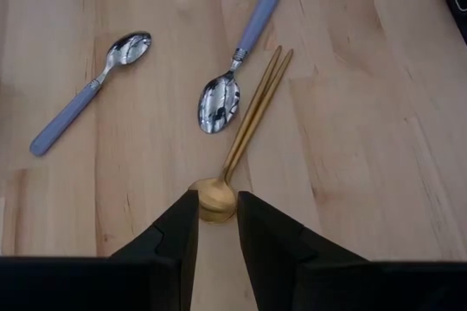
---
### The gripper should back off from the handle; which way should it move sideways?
right

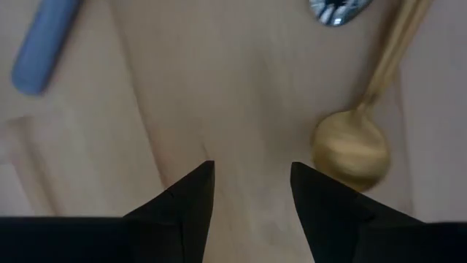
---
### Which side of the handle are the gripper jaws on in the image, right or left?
right

